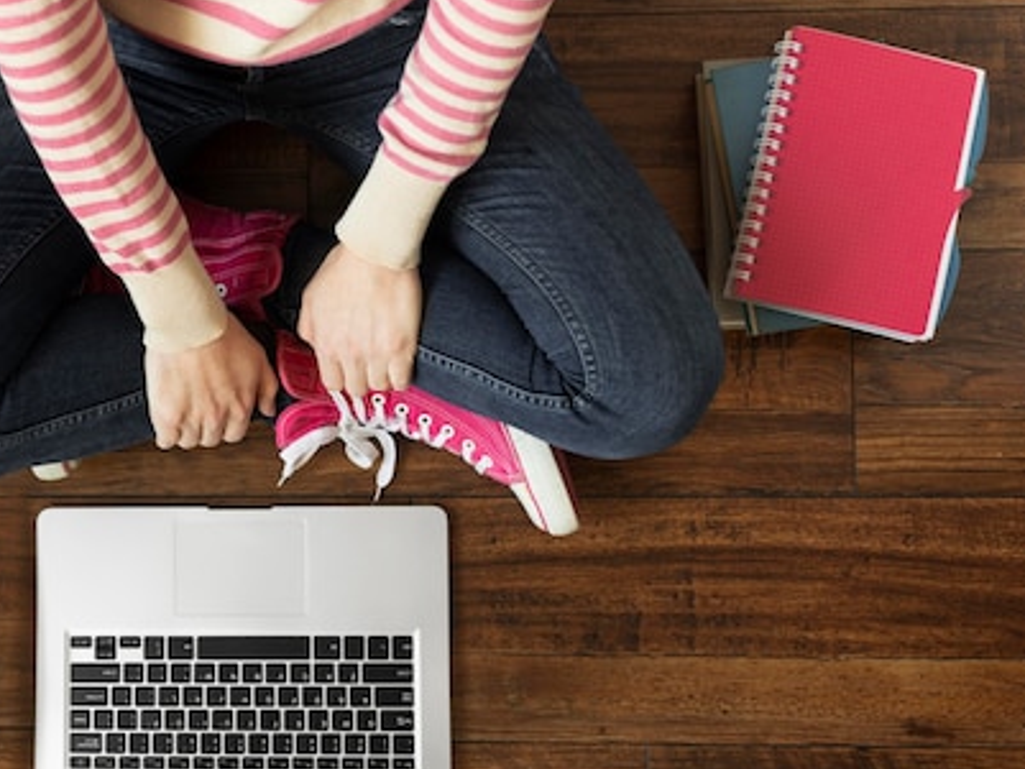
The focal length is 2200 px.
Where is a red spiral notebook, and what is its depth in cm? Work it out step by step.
Location: (860, 185)
Edge pixels: (832, 323), (883, 44)
Size in pixels = √((883 − 832)² + (323 − 44)²) = 284 px
Physical size ≈ 21.5 cm
Distance from the camera = focal length × physical size ÷ size in pixels = 2200 × 21.5 ÷ 284 = 166.5 cm
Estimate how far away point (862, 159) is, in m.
1.672
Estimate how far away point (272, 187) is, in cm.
173.7
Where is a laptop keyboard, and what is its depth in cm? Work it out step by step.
Location: (241, 703)
Edge pixels: (70, 703), (415, 703)
Size in pixels = 415 − 70 = 345 px
Physical size ≈ 26.3 cm
Distance from the camera = focal length × physical size ÷ size in pixels = 2200 × 26.3 ÷ 345 = 167.7 cm
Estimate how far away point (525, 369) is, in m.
1.522
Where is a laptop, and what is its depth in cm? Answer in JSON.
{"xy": [241, 716], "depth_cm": 167.5}
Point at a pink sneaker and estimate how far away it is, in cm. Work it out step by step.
Location: (417, 425)
Edge pixels: (285, 387), (571, 489)
Size in pixels = √((571 − 285)² + (489 − 387)²) = 304 px
Physical size ≈ 22.8 cm
Distance from the camera = focal length × physical size ÷ size in pixels = 2200 × 22.8 ÷ 304 = 165.0 cm
